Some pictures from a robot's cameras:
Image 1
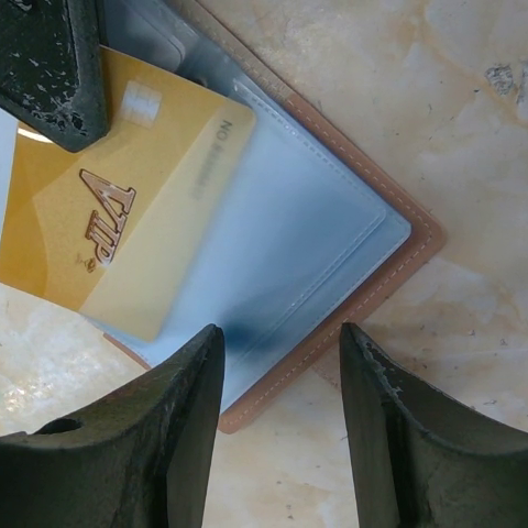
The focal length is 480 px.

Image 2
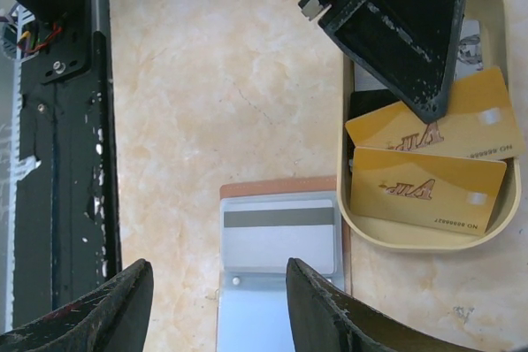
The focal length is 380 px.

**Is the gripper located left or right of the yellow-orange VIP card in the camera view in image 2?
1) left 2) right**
1

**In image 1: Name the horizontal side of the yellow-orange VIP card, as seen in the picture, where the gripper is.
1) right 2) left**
1

